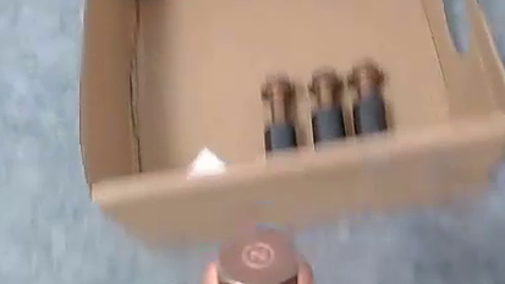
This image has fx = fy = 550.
Query: What horizontal direction, left or right, takes the copper bolt seen at [325, 87] to the cardboard box seen at [197, 14] in this picture?
Result: Left
Query: Based on the photo, is the copper bolt seen at [325, 87] narrow enough to grip with fingers that open to 0.043 m? Return a boolean.
Result: True
